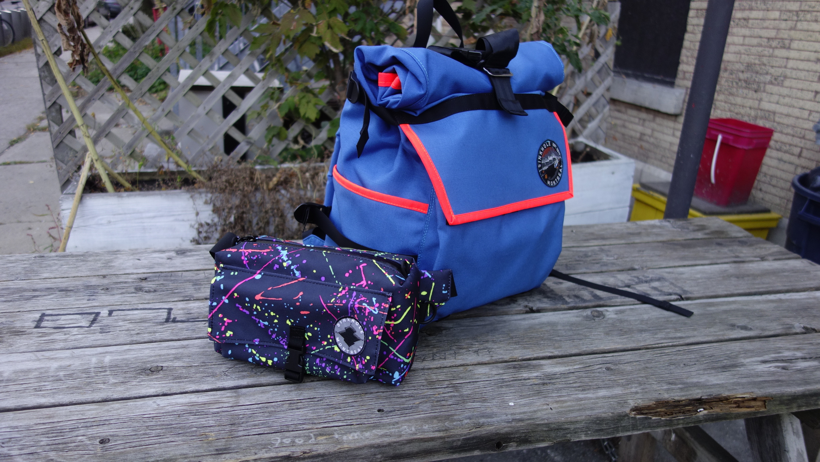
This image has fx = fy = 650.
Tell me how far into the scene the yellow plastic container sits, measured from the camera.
approximately 2.03 m
